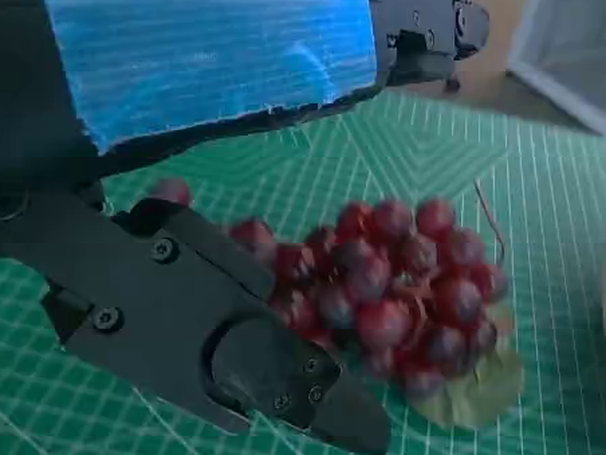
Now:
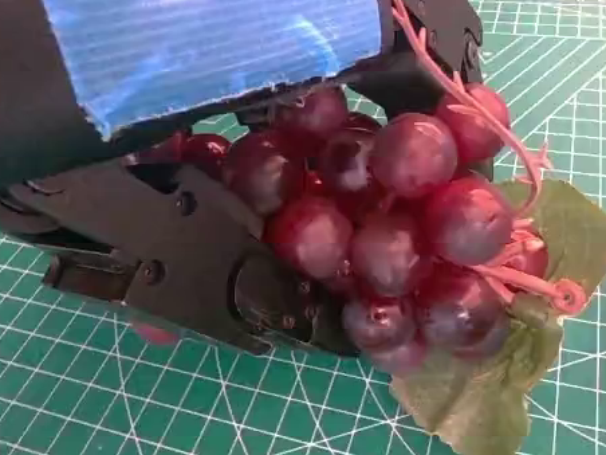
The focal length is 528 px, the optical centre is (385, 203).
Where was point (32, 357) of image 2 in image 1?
hidden
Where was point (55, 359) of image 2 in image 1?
hidden
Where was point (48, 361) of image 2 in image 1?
hidden
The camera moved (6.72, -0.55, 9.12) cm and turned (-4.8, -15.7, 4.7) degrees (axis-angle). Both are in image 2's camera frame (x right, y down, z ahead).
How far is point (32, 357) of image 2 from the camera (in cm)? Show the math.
Match in image 1: hidden, so can't triangulate
Estimated depth ≈ 14.9 cm
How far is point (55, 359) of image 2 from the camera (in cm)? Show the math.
Match in image 1: hidden, so can't triangulate
Estimated depth ≈ 14.8 cm
